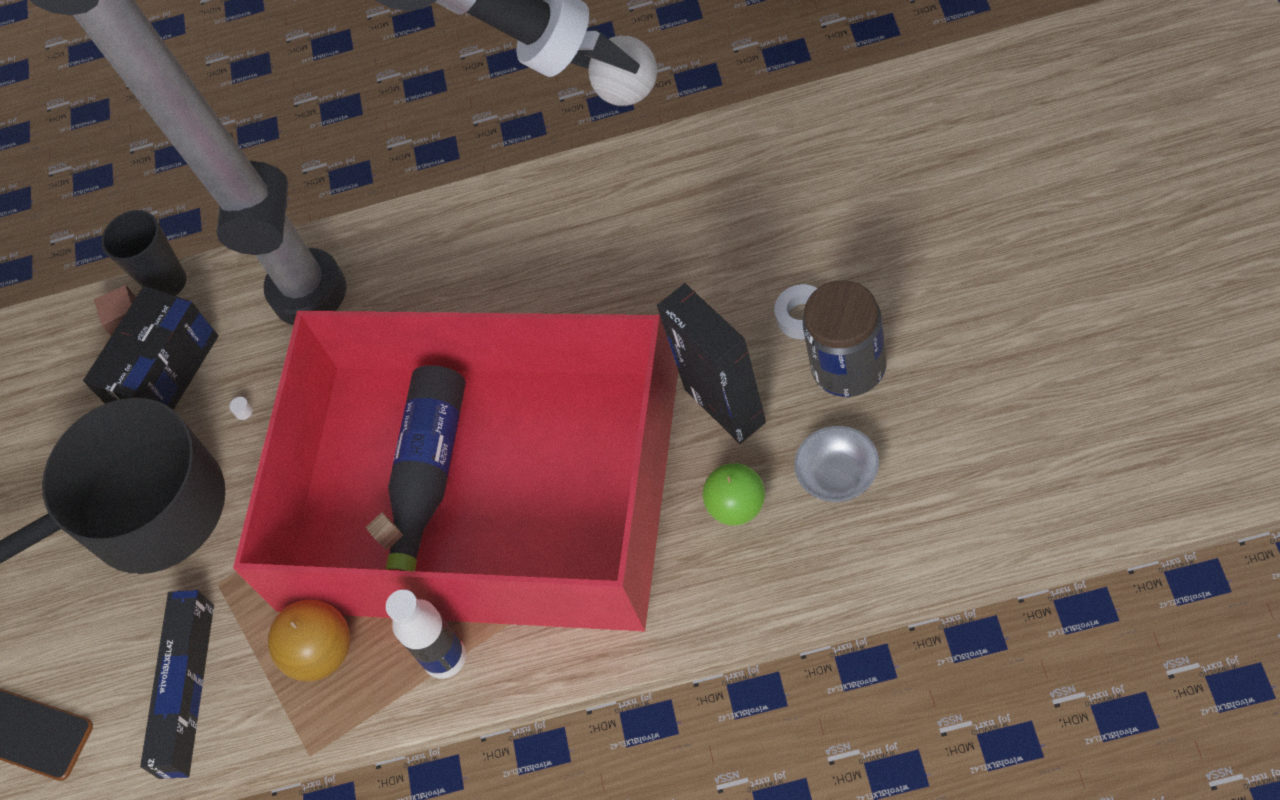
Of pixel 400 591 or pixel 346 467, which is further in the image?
pixel 346 467

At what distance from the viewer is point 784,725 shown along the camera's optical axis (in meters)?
2.526

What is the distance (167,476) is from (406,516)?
318mm

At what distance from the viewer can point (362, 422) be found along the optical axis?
1877 millimetres

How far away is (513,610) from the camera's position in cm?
169.3

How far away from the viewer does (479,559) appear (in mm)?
1770

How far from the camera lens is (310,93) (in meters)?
3.304

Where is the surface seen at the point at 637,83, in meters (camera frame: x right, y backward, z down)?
(-0.002, -1.614, -0.303)

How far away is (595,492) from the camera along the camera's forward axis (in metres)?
1.782

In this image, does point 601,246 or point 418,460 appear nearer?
point 418,460

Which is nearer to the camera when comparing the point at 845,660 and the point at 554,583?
the point at 554,583

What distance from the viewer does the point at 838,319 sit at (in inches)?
66.86

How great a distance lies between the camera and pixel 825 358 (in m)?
1.718

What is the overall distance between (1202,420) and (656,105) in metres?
1.632

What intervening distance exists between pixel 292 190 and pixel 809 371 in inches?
65.43

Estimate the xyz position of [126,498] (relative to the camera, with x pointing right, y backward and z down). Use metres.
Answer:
(-0.575, -1.886, 0.110)

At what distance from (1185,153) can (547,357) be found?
736mm
